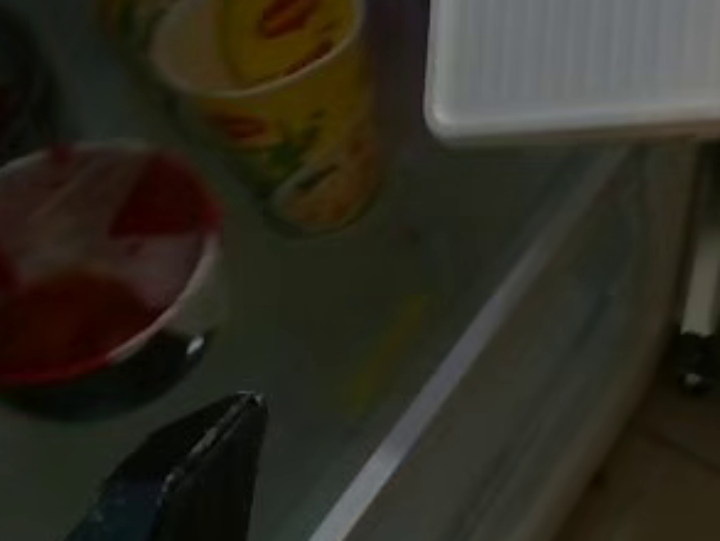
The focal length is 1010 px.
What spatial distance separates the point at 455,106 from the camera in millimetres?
326

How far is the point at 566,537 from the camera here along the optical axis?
722 millimetres

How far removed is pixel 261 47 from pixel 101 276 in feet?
0.426

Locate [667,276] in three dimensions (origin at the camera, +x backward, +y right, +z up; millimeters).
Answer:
(-707, 223, -4)

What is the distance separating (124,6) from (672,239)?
1.240 ft

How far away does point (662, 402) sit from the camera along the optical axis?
776 millimetres

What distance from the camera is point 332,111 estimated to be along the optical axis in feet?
1.443

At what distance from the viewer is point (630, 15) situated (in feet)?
0.965

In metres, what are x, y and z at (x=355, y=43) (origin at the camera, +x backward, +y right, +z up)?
(-0.427, -0.001, 0.094)

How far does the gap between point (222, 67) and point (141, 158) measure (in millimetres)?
55

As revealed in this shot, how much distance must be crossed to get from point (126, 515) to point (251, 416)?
0.084 ft

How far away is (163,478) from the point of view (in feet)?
0.286

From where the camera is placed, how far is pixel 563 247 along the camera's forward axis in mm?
479

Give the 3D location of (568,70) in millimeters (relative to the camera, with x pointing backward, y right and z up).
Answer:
(-305, 64, 62)

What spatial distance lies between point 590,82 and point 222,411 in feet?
0.738

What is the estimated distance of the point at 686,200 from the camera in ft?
2.124

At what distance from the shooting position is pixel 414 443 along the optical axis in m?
0.401
